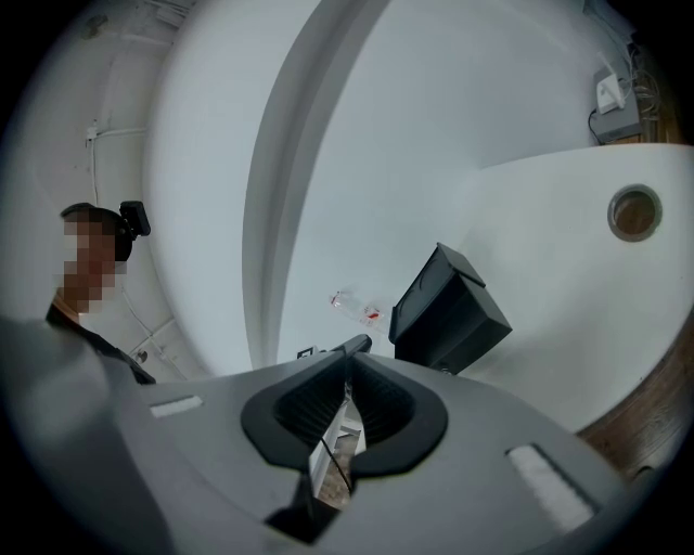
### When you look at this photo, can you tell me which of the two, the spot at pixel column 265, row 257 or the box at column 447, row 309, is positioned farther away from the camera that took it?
The spot at pixel column 265, row 257

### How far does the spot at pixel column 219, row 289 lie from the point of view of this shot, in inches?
~31.0 in

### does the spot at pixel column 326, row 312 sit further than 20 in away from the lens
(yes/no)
Yes

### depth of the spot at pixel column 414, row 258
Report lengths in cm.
~59.3 cm

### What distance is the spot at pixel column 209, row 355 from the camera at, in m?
~1.491 m

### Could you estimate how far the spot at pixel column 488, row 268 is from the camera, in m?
~0.261 m

